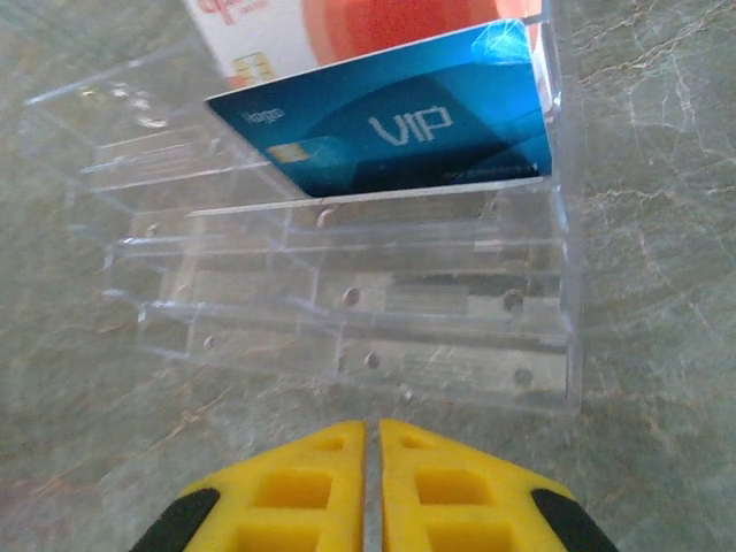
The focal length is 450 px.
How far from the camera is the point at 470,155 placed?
0.124 meters

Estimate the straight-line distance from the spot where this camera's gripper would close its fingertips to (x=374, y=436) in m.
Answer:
0.099

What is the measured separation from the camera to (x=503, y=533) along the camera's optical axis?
2.27 inches

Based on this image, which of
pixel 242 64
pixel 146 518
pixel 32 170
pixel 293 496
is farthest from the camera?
pixel 32 170

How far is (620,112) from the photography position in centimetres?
16.4

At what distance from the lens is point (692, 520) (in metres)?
0.133

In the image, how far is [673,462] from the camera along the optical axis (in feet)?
0.451

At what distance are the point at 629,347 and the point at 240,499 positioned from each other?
0.136 m

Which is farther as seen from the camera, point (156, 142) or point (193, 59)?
point (193, 59)

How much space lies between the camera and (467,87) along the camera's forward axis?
0.334ft

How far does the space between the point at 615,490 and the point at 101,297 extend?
30.7 centimetres

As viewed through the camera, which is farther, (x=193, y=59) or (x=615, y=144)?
(x=193, y=59)

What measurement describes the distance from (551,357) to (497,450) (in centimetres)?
3.9

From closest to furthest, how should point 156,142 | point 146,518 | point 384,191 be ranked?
point 384,191
point 156,142
point 146,518

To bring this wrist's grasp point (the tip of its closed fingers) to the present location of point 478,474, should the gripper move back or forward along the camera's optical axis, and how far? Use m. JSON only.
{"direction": "back", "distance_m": 0.024}

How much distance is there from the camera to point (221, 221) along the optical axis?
0.181m

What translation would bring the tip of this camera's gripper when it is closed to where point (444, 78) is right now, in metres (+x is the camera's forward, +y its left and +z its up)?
(0.007, -0.016, 0.079)

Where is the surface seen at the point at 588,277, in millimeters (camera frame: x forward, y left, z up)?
(159, -76, -2)

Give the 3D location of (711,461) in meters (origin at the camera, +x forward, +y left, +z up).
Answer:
(0.133, -0.101, -0.057)

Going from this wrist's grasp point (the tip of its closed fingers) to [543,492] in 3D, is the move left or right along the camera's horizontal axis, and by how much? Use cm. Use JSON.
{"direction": "right", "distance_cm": 2.4}

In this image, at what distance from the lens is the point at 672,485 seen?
0.137 meters

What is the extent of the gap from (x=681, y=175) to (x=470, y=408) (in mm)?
110

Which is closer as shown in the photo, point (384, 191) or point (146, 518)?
point (384, 191)

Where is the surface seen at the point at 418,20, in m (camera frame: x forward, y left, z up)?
(0.102, -0.010, 0.058)

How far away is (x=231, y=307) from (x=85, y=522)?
0.535 feet

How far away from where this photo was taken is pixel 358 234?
0.158 meters

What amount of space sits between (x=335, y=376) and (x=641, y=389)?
118mm
